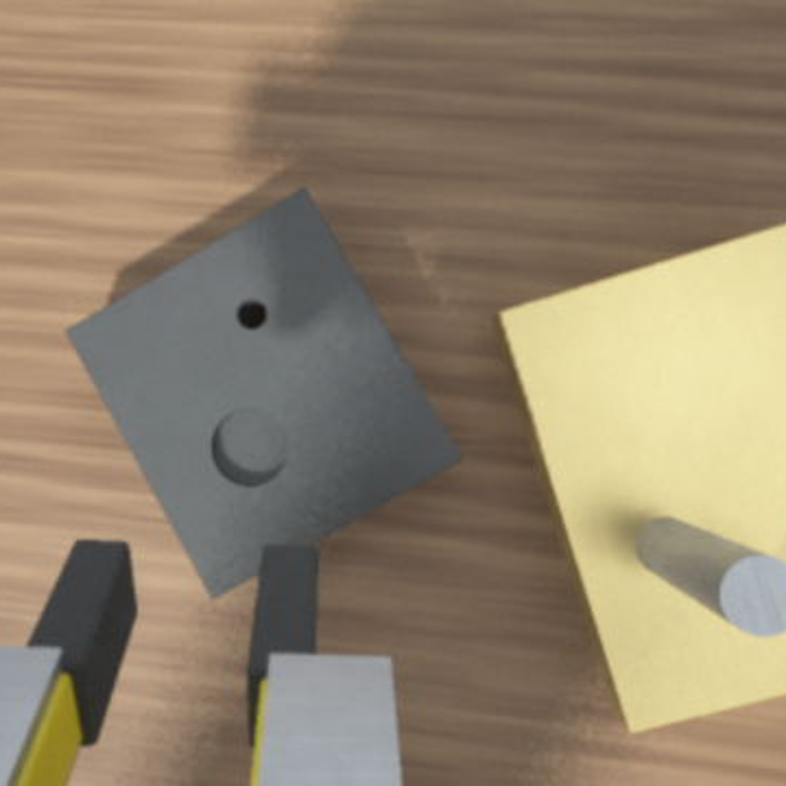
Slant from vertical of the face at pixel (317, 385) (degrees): 90
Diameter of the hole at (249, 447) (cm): 2
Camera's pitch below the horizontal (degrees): 89
